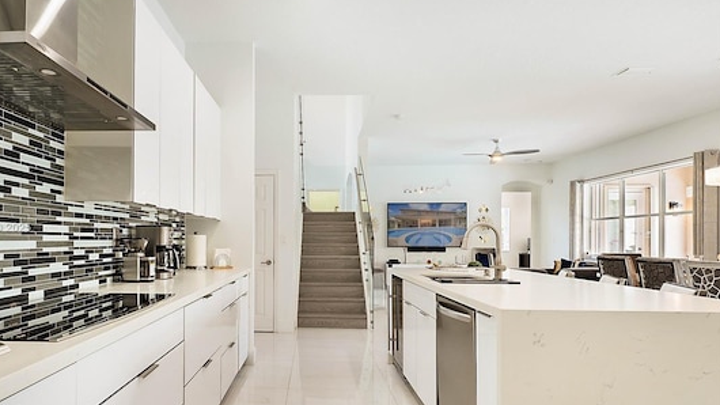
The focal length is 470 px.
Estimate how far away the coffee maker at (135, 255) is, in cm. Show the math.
Edges: (137, 235), (137, 282)
True span: about 29.4 cm
Span in pixels = 282 - 235 = 47 px
Depth = focal length * true span / span in pixels = 470 * 29.4 / 47 = 294.0 cm
